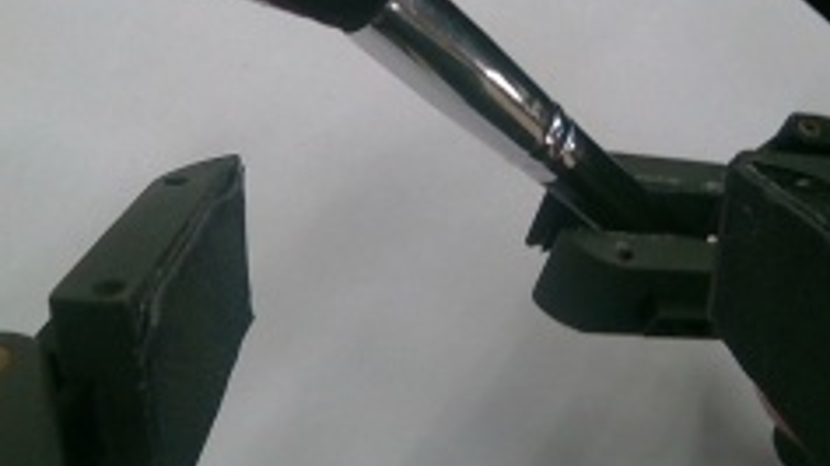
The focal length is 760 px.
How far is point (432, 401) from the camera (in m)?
0.224
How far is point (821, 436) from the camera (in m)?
0.080
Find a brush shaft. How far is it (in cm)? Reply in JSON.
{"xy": [425, 36], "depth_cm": 11.1}
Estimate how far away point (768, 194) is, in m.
0.091
